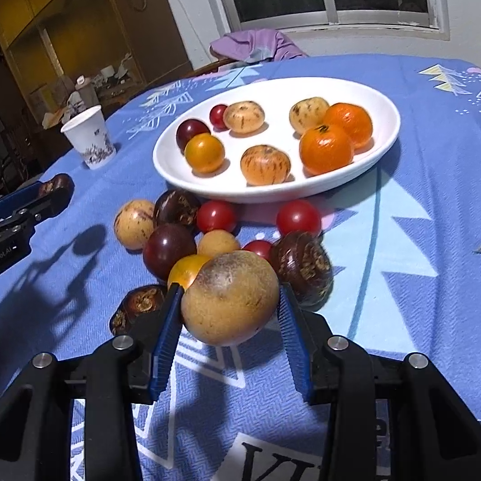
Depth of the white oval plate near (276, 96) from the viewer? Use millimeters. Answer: 350 mm.
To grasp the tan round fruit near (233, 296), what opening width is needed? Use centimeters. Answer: 3.3 cm.
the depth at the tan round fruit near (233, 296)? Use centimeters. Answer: 10.0 cm.
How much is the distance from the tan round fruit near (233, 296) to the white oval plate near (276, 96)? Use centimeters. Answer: 32.3 cm.
